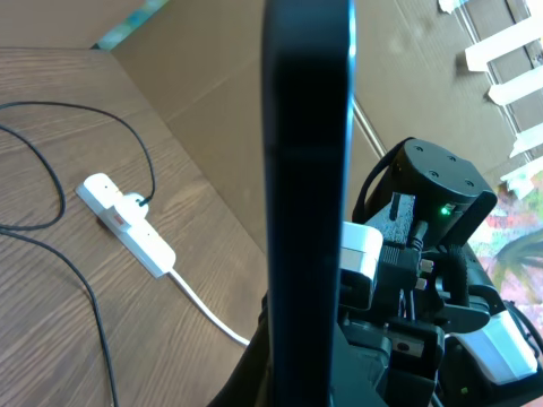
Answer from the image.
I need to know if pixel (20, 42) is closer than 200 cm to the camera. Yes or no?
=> yes
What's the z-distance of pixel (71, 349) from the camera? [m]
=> 0.487 m
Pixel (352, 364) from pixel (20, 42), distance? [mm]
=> 819 mm
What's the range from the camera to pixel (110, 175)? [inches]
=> 28.1 in
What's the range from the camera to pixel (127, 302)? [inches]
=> 23.5 in
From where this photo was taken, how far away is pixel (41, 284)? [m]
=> 0.499 m
